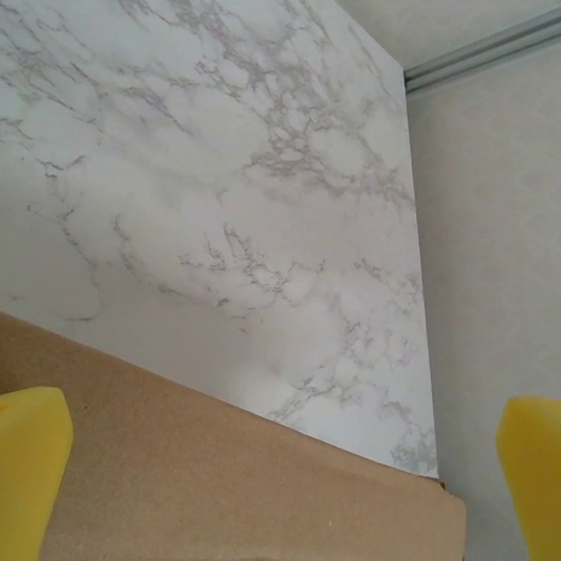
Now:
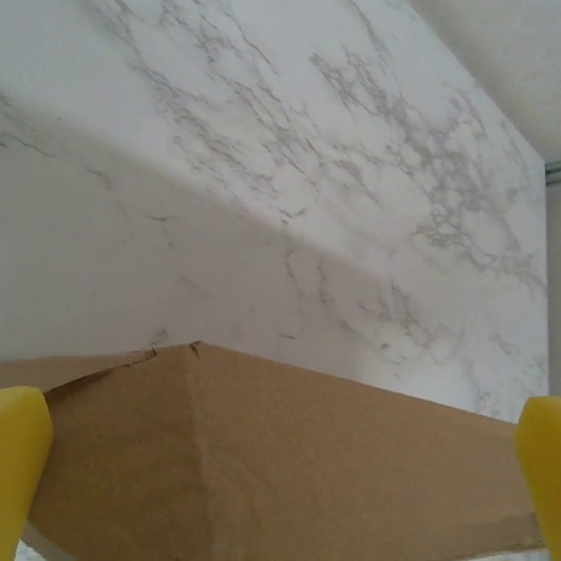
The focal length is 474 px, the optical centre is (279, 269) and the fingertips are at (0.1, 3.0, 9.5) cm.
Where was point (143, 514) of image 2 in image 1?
out of view
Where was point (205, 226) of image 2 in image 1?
out of view
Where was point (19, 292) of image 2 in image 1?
out of view
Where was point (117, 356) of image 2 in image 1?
out of view
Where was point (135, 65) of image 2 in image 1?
out of view
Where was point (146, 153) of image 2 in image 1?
out of view
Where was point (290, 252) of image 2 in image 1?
[67, 215]
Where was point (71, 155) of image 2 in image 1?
out of view
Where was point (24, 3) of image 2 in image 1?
out of view
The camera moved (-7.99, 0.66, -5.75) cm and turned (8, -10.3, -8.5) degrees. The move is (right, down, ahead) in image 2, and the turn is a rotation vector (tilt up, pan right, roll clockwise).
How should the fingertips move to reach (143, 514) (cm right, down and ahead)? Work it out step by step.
In image 1: out of view, so can't triangulate
Depth by eye: about 10.6 cm
Right of the camera = (x - centre x) * depth / focal length = (143 - 279) * 10.6 / 474 = -3.0 cm
Down from the camera = (y - centre y) * depth / focal length = (514 - 269) * 10.6 / 474 = 5.5 cm
From the fingertips = (right, down, depth) - fingertips = (-3.0, 5.5, 10.6) - (0.1, 3.0, 9.5) = (-3.1, 2.5, 1.1) cm
If I closed now, would that point be between the fingertips? no
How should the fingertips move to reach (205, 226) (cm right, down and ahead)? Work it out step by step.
In image 1: out of view, so can't triangulate
Depth by eye: about 31.1 cm
Right of the camera = (x - centre x) * depth / focal length = (205 - 279) * 31.1 / 474 = -4.9 cm
Down from the camera = (y - centre y) * depth / focal length = (226 - 269) * 31.1 / 474 = -2.8 cm
From the fingertips = (right, down, depth) - fingertips = (-4.9, -2.8, 31.1) - (0.1, 3.0, 9.5) = (-5.0, -5.8, 21.6) cm
If I closed now, would that point be between the fingertips? no
